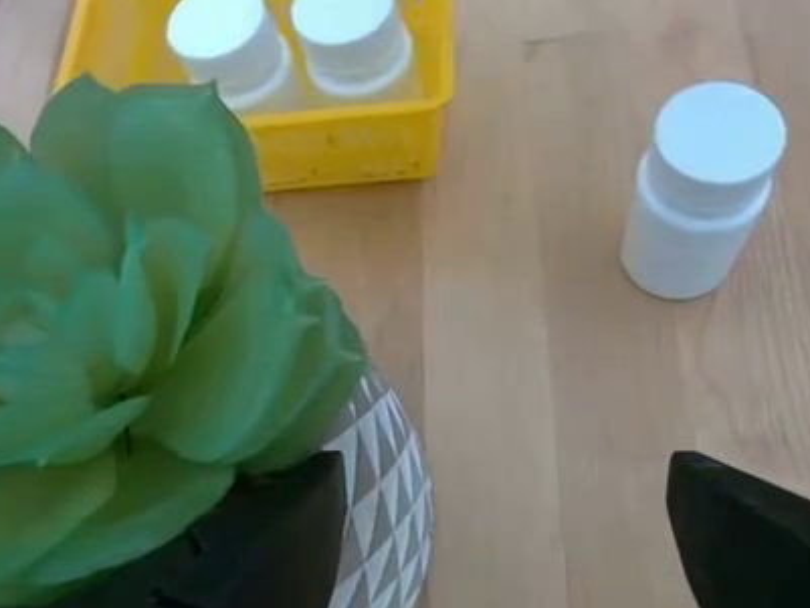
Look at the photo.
**Question:** Which side of the bottle at (707, 166) do I put my fingers on to slide it farther from the gripper, right or left, in the camera view?
**Answer:** left

**Question:** Would an arrow drawn from the gripper pointing toward the bottle at (707, 166) aim to the left or right?
**Answer:** right

